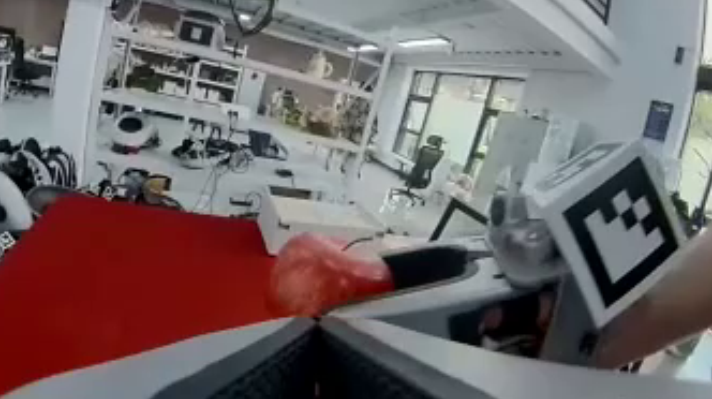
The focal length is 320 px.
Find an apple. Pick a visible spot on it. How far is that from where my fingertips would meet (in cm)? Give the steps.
Where the fingertips would meet: at (334, 306), depth ≈ 11.0 cm
Apple: at (318, 273), depth ≈ 17.8 cm
Forward = object depth - fingertip depth = 17.8 - 11.0 = 6.8 cm
Right of the fingertips ≈ -0.4 cm
Down from the fingertips ≈ 1.3 cm
Straight-line distance = sqrt(forward^2 + right^2 + down^2) = sqrt(6.8^2 + (-0.4)^2 + 1.3^2) = 6.9 cm
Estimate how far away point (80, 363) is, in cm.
26.4
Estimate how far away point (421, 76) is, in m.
5.71
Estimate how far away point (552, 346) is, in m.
0.13
